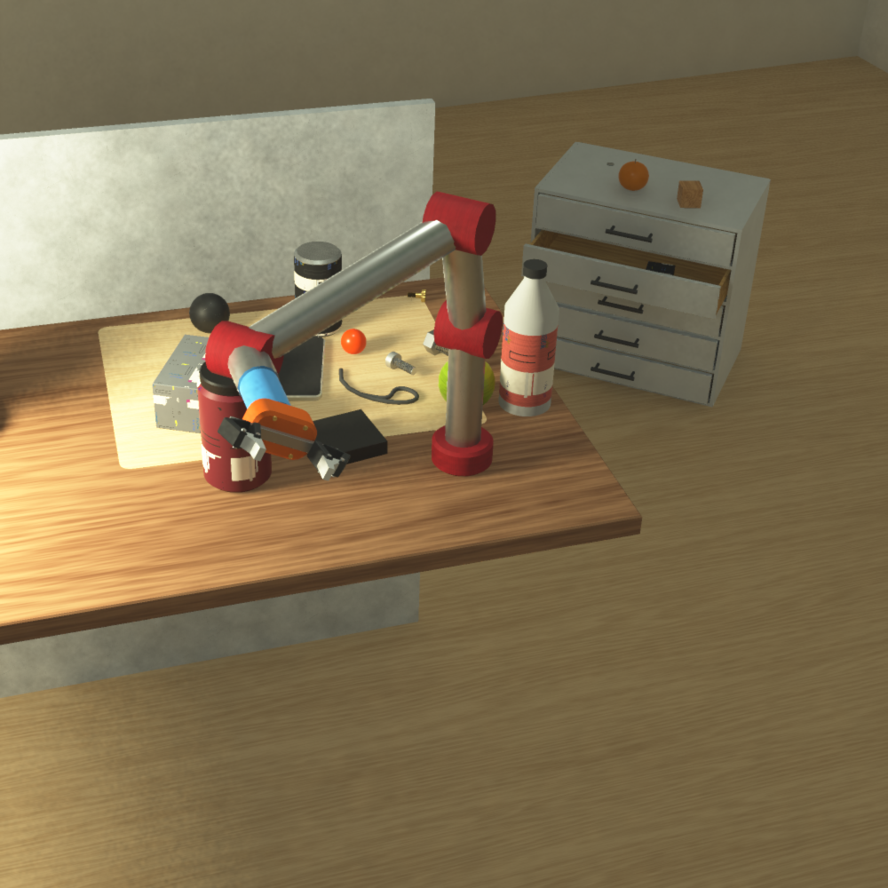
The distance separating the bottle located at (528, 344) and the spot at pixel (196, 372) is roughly 0.4 m.
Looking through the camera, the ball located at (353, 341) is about 2.0 m away.
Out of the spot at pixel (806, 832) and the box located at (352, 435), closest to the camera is the box located at (352, 435).
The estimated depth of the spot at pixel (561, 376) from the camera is 3.8 m.
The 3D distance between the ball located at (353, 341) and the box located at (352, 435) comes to 0.2 m.
